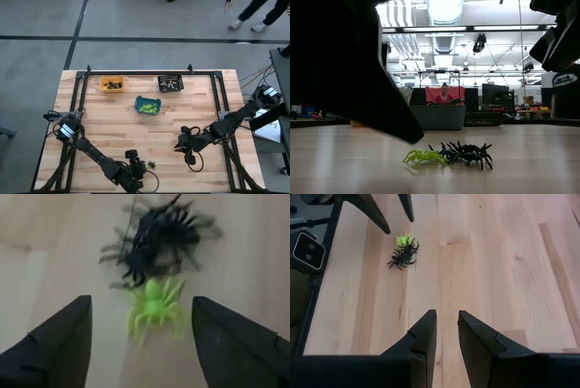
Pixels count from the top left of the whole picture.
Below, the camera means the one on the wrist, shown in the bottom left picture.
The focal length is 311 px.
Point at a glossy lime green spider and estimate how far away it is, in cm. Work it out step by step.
Location: (155, 307)
Edges: (130, 310), (182, 312)
Apparent span = sqrt((182 - 130)**2 + (312 - 310)**2) = 52 px
Real span ~ 2.2 cm
Depth = focal length * real span / apparent span = 311 * 2.2 / 52 = 13.2 cm
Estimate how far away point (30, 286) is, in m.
0.143
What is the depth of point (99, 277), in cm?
13.9
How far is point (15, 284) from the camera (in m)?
0.145
